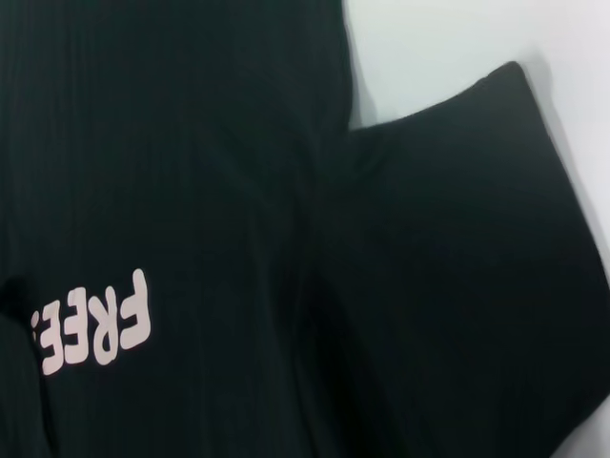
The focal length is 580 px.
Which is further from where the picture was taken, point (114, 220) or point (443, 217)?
point (114, 220)

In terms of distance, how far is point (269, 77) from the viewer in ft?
1.035

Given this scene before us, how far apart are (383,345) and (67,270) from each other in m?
0.298

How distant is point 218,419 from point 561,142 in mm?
219

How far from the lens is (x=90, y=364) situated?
1.343 feet

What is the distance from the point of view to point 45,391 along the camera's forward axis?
44.7cm

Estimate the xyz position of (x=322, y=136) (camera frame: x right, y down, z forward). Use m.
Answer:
(0.006, -0.046, 0.282)

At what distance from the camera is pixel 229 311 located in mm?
316

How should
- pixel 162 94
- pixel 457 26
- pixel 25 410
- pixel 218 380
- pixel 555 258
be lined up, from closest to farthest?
1. pixel 555 258
2. pixel 457 26
3. pixel 218 380
4. pixel 162 94
5. pixel 25 410

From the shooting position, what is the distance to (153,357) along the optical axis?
35.9cm

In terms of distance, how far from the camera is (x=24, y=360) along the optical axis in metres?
0.470

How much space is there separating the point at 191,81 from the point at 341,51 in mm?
124

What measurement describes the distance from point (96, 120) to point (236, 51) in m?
0.164

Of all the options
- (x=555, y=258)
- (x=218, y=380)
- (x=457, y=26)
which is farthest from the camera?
(x=218, y=380)

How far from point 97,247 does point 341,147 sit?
230 millimetres

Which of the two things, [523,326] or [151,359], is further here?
[151,359]

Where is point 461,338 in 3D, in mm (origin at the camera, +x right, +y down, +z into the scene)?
(58, 41, 224)

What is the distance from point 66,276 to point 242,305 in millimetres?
207

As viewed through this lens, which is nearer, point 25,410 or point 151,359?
point 151,359

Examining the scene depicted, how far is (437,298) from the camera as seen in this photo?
0.233 metres

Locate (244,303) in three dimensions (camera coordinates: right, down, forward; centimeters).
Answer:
(-3.5, 3.9, 30.8)

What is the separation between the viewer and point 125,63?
43.0 cm

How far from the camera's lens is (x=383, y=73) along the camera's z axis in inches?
10.54
